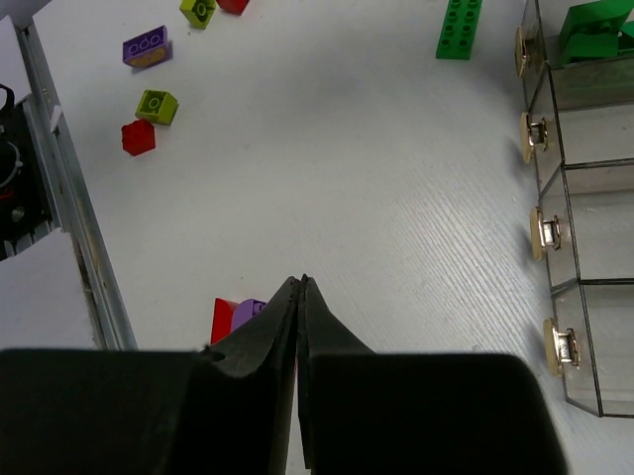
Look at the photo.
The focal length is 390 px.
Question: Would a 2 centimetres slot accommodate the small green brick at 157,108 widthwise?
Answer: No.

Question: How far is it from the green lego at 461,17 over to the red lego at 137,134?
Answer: Around 37.2 centimetres, point to point.

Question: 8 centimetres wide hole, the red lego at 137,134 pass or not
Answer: Yes.

